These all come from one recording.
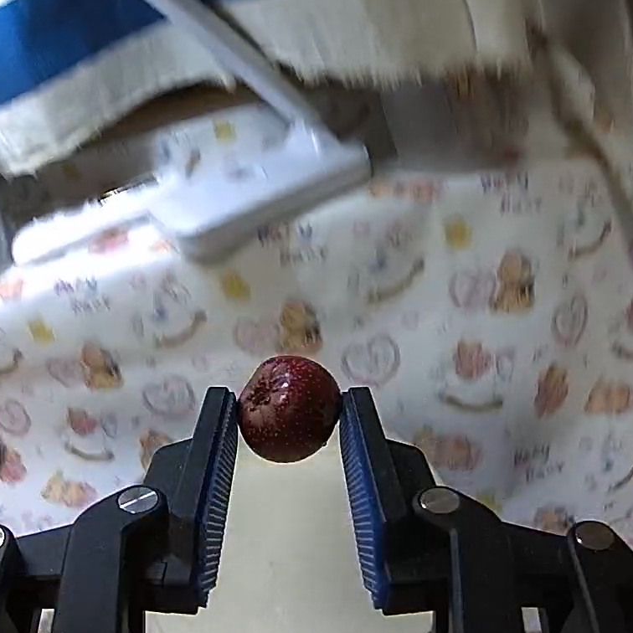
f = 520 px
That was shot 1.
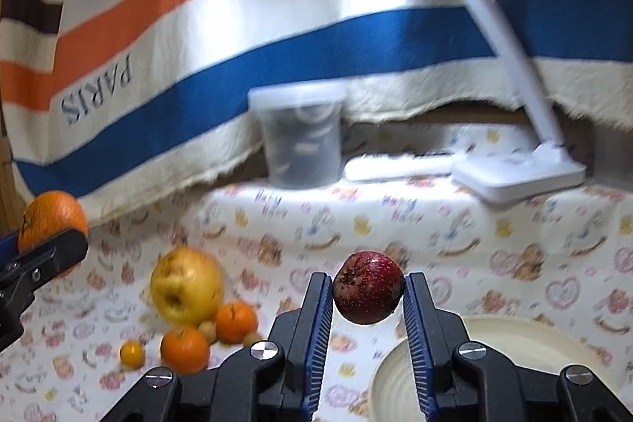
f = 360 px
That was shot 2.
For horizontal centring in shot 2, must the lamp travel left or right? left
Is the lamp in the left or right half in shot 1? left
